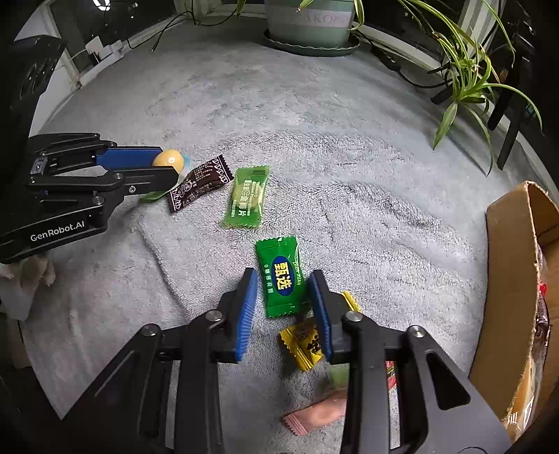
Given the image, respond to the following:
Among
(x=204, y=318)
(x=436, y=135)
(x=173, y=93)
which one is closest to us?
(x=204, y=318)

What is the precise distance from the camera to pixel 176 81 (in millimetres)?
221

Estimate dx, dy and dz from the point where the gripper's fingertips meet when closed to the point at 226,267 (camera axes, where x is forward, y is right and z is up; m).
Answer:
(0.002, -0.035, 0.007)

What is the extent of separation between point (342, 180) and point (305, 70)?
0.17 m

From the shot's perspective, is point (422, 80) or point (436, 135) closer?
point (436, 135)

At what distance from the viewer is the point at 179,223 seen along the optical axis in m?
0.14

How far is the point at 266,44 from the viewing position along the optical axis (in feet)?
0.82

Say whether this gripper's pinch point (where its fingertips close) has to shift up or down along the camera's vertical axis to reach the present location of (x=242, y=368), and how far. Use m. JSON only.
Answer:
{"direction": "down", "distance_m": 0.053}

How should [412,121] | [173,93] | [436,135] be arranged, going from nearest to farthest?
[436,135], [412,121], [173,93]

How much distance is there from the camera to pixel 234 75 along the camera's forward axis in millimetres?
215

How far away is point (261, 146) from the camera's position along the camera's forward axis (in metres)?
0.17

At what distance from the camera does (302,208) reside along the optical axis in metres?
0.14

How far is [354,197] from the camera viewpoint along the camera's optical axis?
0.482 feet

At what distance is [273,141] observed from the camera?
0.17 metres

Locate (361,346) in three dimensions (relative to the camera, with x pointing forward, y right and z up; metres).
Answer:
(0.061, 0.028, -0.043)

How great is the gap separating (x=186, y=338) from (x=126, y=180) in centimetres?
10.2

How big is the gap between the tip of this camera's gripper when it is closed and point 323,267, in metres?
0.03

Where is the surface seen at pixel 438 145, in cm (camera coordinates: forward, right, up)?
(17.0, 16.6, 7.9)

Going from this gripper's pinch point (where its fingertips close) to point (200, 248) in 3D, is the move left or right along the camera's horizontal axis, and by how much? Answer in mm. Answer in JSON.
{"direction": "left", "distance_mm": 54}

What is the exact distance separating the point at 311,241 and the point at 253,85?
0.18 m

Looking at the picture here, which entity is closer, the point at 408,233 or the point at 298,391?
the point at 298,391

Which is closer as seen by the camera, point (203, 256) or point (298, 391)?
point (298, 391)

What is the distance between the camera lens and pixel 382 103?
192 millimetres

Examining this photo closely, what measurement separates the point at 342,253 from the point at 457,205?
4.89 inches

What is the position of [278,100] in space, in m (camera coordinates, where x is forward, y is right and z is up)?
(0.191, -0.001, 0.121)

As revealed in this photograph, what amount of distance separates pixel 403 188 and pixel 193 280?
16.8 cm

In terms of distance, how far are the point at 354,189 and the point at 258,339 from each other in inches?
4.75
